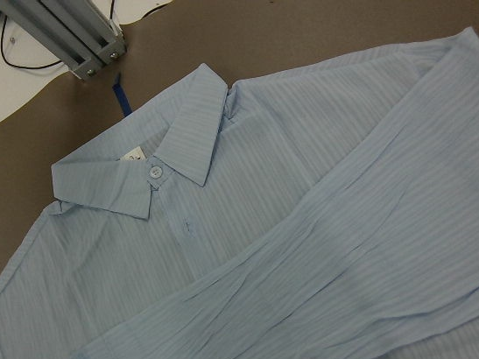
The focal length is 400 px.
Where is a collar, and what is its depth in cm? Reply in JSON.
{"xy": [91, 177], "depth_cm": 42.9}
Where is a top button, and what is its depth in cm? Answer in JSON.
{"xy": [155, 172], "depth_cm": 40.6}
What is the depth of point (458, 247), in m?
0.297
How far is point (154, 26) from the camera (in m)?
0.452
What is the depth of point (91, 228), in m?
0.422
